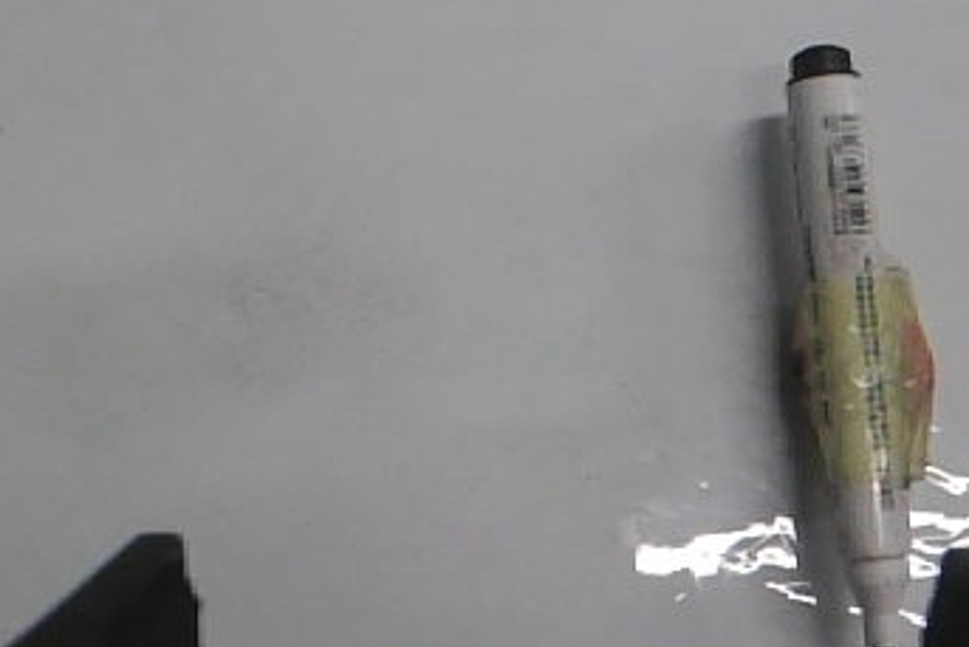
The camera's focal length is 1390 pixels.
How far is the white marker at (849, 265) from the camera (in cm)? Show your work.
Physical span ≈ 11.1 cm
Endpoints: (812, 50), (905, 590)
Span in pixels = sqrt((905 - 812)^2 + (590 - 50)^2) = 548 px
Distance from the camera = focal length * physical span / span in pixels = 1390 * 11.1 / 548 = 28.2 cm
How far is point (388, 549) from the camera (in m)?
0.30
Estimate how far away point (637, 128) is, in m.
0.31
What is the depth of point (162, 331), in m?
0.30
